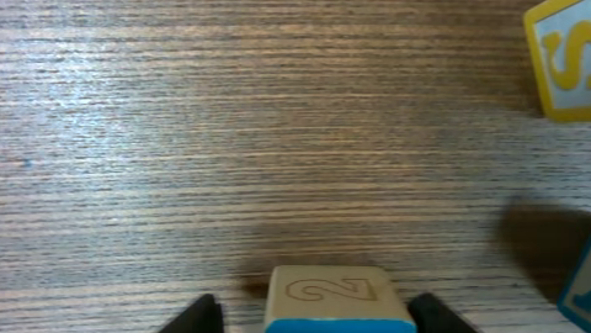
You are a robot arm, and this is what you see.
Q1. Lateral shift needed to align the end effector with the pale wooden cube located at <340, 327>?
A1. Best guess: 0.5 centimeters right.

Q2. How far left or right should I steer the arm to line up with the red drawing located at <304, 290>?
A2. 0.3 centimeters left, more or less.

Q3. Up-down offset from the TCP line to the red drawing located at <304, 290>, per the wrist camera?
A3. That's 0.7 centimeters up, gripper frame.

